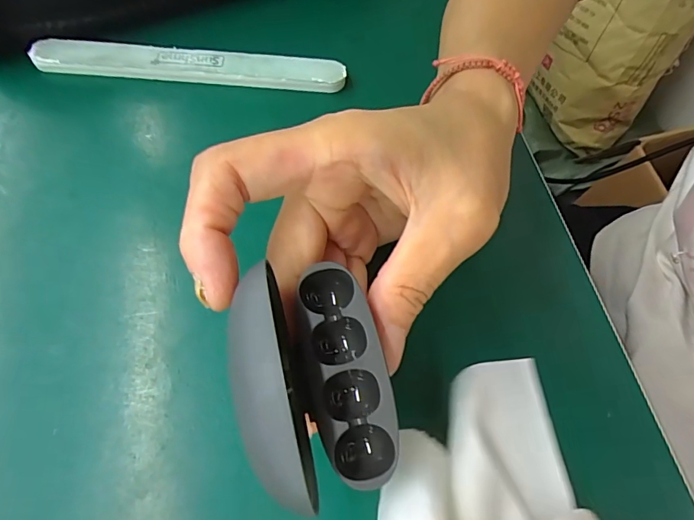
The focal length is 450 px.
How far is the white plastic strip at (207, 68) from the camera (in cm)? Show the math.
Opposite edges: (27, 54), (347, 76)
Actual size: about 18.3 cm
Apparent size = sqrt((347 - 27)^2 + (76 - 54)^2) = 321 px
Distance = focal length * actual size / apparent size = 450 * 18.3 / 321 = 25.7 cm
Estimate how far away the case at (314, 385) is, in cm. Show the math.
Opposite edges: (255, 265), (317, 513)
Actual size: about 7.3 cm
Apparent size = sqrt((317 - 255)^2 + (513 - 265)^2) = 256 px
Distance = focal length * actual size / apparent size = 450 * 7.3 / 256 = 12.8 cm
